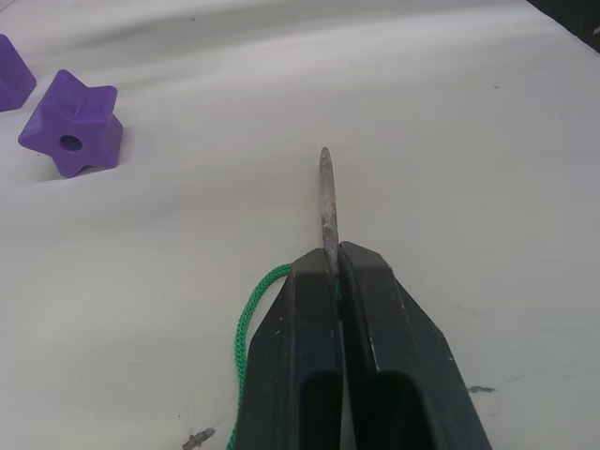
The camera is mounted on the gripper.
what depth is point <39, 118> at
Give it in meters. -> Approx. 0.134 meters.
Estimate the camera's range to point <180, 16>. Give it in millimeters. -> Approx. 261 millimeters.
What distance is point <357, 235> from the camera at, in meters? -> Approx. 0.111 meters.
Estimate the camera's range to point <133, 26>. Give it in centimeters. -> Approx. 25.8 centimeters.
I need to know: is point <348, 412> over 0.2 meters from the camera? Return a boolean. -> False
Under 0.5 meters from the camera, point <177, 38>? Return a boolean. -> True
